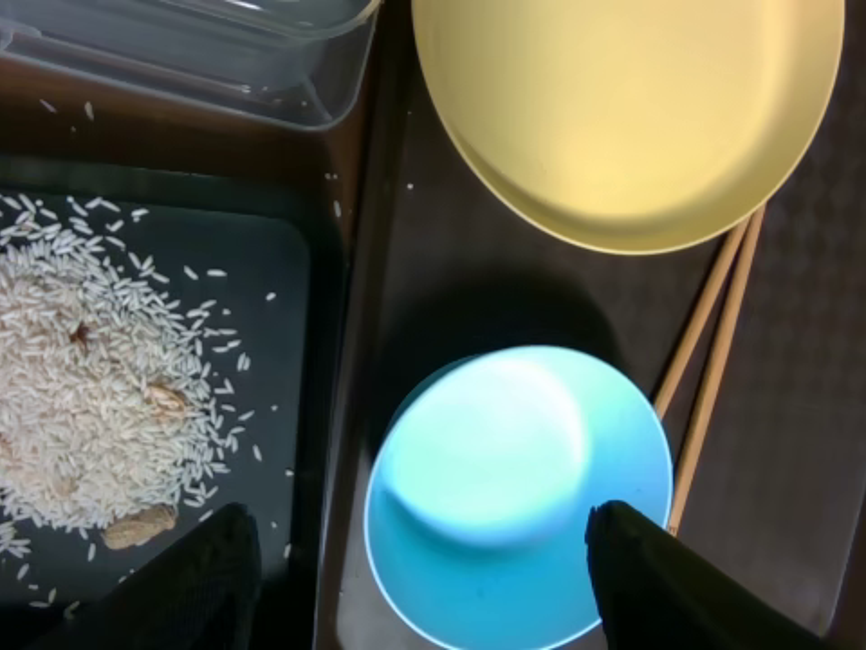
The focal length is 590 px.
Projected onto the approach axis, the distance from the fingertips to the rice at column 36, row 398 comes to 0.102 meters.
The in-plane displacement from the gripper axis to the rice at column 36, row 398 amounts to 0.135 meters to the left and 0.041 meters down.
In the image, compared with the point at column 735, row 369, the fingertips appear lower.
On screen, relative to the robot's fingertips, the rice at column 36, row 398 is higher.
